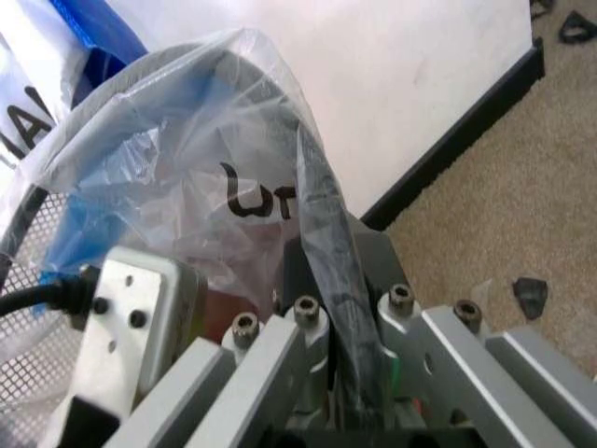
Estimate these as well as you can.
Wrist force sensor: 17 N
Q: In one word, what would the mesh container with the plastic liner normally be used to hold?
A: Trash
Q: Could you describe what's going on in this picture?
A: A robot gripper with silver metal fingers is at the edge of a mesh bin lined with a clear plastic bag. Behind it is a white surface with a black strip along its bottom edge. Beige carpet with a few small dark pieces on it is visible to the right.
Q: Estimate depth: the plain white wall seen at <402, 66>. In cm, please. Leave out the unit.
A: 43.5
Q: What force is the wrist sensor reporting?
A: The wrist sensor is reporting 17 N.
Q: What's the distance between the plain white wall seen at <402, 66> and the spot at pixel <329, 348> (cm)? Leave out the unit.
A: 42.3
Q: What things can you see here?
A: I can see a mesh bin, a clear plastic liner, metal gripper parts, a black cable, a white surface with a black strip, and carpet with small dark pieces on it.
